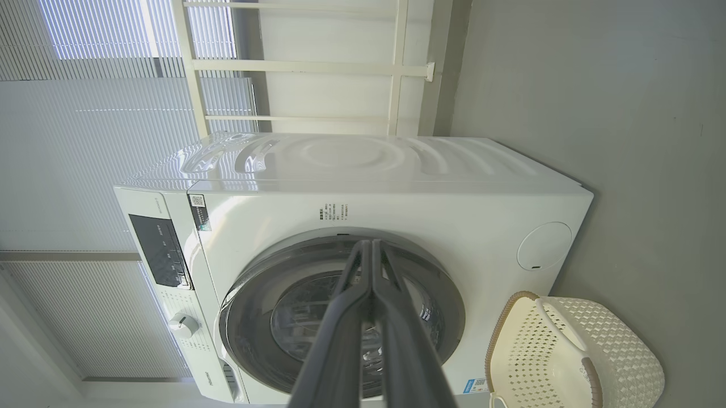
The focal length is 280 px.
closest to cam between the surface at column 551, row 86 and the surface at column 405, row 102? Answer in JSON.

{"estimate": "surface at column 551, row 86"}

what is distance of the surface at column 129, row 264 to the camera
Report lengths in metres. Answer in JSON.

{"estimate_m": 1.471}

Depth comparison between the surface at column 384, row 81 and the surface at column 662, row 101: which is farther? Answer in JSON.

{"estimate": "surface at column 384, row 81"}

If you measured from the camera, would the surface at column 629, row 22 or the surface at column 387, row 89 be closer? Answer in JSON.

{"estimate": "surface at column 629, row 22"}

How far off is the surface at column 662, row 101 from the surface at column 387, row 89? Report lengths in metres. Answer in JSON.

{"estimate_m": 0.897}

